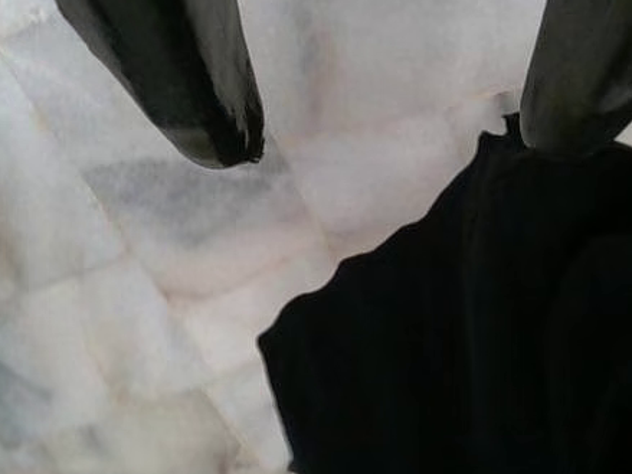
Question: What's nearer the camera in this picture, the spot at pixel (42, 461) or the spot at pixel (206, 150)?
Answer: The spot at pixel (206, 150)

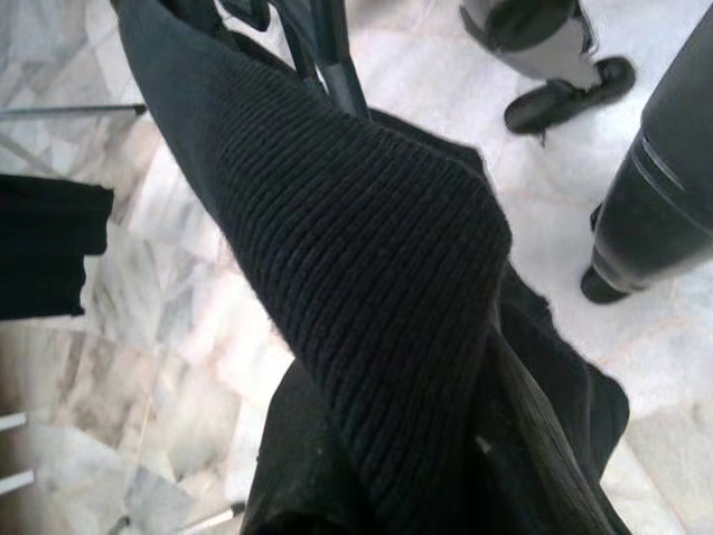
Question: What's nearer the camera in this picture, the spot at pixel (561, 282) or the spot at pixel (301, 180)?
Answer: The spot at pixel (301, 180)

